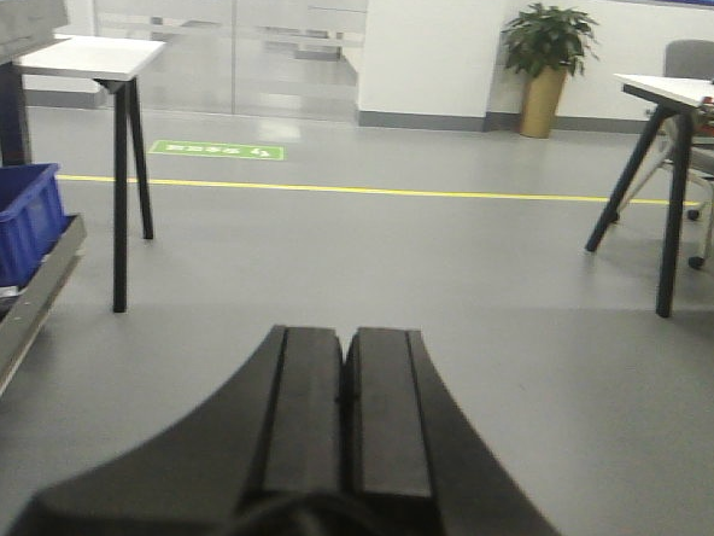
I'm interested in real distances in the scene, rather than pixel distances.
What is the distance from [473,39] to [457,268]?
2.356 meters

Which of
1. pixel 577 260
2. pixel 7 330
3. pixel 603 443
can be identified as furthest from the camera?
pixel 577 260

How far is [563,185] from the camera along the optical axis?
342.9 cm

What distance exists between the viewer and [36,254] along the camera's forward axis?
52.93 inches

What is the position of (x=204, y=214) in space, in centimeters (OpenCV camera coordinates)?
(-66.9, -23.5, 257.8)

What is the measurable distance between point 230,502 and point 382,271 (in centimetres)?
219.1

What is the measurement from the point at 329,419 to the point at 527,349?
1882mm

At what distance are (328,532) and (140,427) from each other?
1455 millimetres

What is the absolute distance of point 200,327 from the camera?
1.790 meters

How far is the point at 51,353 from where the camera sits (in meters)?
1.611

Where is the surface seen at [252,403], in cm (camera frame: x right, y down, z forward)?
(-1.6, 2.0, 8.9)

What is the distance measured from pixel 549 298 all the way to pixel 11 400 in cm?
172.1

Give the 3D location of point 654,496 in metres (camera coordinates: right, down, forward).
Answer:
(0.663, 0.510, 1.398)

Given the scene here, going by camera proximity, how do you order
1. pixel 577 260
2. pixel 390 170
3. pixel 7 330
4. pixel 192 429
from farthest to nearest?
pixel 390 170 → pixel 577 260 → pixel 7 330 → pixel 192 429

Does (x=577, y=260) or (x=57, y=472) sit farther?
(x=577, y=260)

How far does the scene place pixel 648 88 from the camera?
7.280ft

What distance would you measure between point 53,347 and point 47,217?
41.3cm

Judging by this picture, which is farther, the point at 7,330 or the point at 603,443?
the point at 603,443

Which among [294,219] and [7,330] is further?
[294,219]

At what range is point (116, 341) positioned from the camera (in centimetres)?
168.9

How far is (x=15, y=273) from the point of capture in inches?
49.10

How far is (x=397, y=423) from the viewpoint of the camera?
0.090m

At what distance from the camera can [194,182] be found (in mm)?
2924
